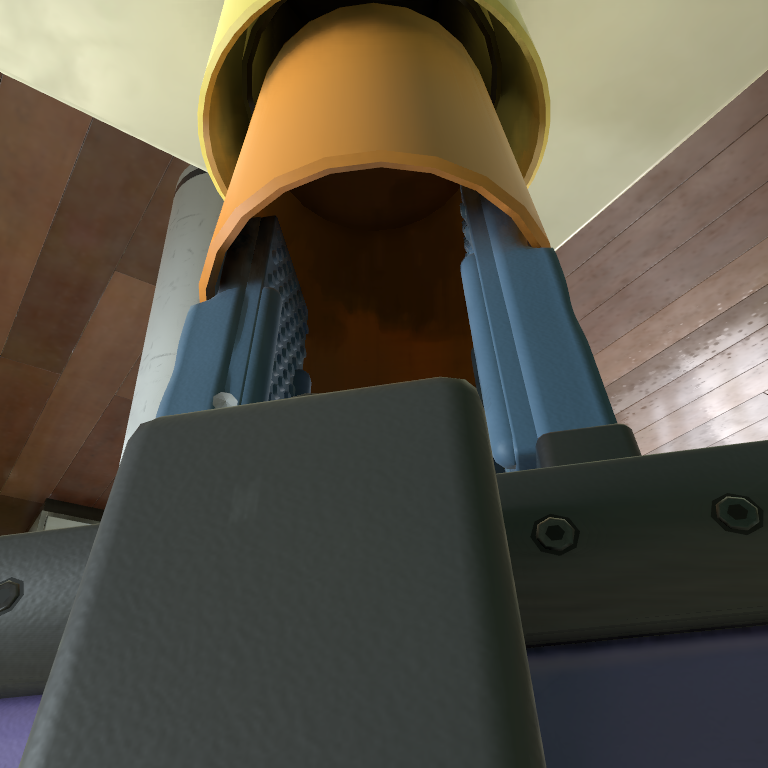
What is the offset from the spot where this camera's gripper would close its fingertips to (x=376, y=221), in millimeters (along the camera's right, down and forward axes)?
(-1, -22, 61)

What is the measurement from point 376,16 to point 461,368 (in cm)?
9.0

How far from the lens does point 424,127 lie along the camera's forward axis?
12.0 centimetres

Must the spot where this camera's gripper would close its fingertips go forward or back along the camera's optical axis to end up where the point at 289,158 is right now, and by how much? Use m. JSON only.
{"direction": "back", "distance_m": 0.038}

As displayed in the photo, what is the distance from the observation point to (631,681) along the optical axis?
0.057 meters

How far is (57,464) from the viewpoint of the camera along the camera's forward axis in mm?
2069

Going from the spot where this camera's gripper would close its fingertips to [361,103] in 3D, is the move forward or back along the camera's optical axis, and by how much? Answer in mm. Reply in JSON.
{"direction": "back", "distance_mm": 28}

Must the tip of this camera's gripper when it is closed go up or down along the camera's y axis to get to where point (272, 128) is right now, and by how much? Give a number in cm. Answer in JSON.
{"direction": "up", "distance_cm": 2.1}

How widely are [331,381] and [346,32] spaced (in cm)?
8.4

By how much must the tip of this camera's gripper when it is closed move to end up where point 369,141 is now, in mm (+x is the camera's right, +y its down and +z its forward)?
(-1, -10, -41)

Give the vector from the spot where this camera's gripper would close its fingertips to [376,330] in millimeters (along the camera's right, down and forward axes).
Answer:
(-1, 16, 29)

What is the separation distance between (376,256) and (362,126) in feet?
0.295

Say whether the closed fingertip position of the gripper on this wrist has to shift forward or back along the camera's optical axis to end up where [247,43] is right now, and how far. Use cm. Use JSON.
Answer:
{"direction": "forward", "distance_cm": 3.8}

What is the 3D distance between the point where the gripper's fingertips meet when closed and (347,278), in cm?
4.5

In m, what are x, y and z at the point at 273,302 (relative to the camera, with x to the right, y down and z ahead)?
(-0.021, -0.015, 0.126)

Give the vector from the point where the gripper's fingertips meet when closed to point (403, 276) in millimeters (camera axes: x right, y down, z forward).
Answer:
(7, -1, 45)

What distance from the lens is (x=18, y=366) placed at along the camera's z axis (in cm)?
167.5

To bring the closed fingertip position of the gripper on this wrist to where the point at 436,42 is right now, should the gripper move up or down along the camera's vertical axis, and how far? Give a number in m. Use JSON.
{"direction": "up", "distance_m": 0.053}

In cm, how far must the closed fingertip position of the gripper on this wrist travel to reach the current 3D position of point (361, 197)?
6.2

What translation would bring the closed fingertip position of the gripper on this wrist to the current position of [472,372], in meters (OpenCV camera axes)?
(0.022, 0.028, 0.005)
